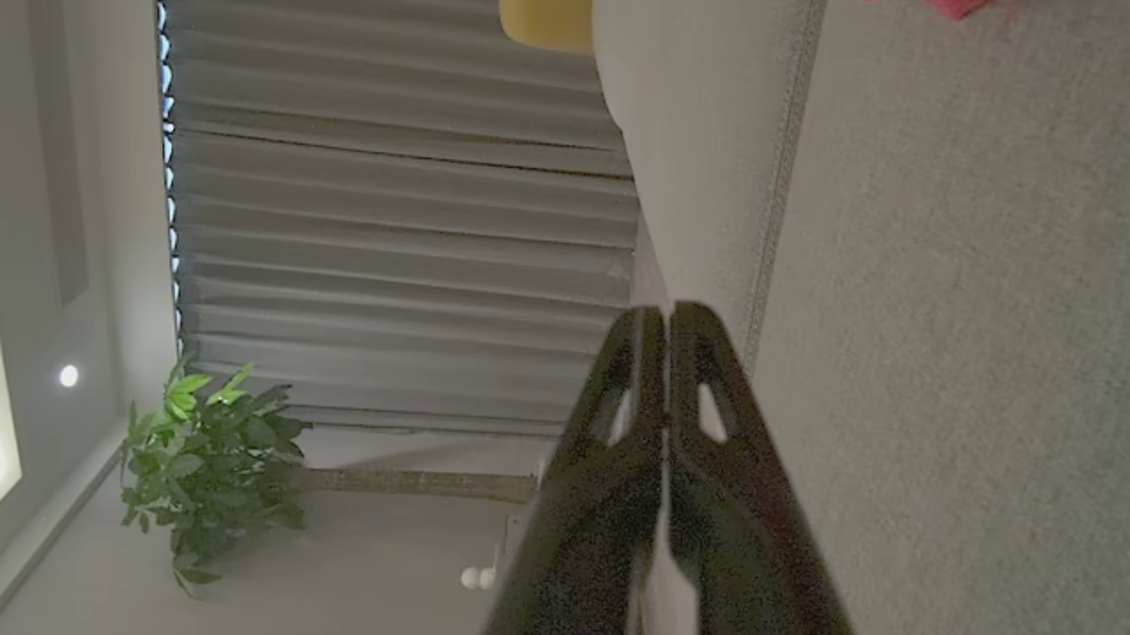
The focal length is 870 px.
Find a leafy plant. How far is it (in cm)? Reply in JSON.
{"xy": [213, 455], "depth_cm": 319.9}
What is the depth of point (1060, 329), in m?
0.185
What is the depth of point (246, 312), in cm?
388.2
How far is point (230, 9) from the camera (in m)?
3.411
